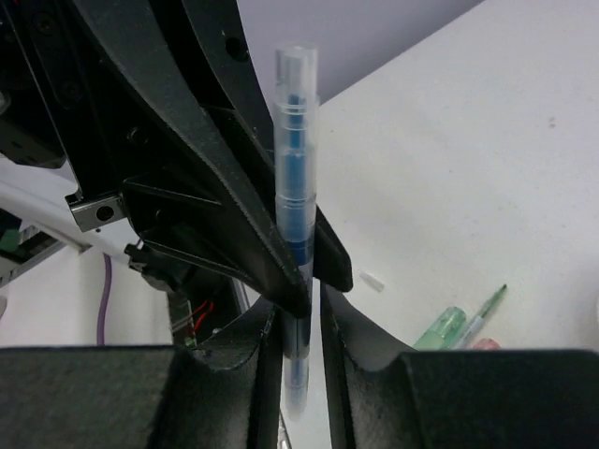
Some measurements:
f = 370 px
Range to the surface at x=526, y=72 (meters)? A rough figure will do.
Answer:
0.52 meters from the camera.
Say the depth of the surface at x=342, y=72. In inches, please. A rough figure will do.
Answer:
Maybe 28 inches.
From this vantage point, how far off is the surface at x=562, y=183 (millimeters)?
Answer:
Estimated at 416 millimeters.
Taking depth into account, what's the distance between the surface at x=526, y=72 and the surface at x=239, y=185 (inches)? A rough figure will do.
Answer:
Just about 23 inches.
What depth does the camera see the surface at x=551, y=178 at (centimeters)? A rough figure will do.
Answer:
Around 42 centimeters.
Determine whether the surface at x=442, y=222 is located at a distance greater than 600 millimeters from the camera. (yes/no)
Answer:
no
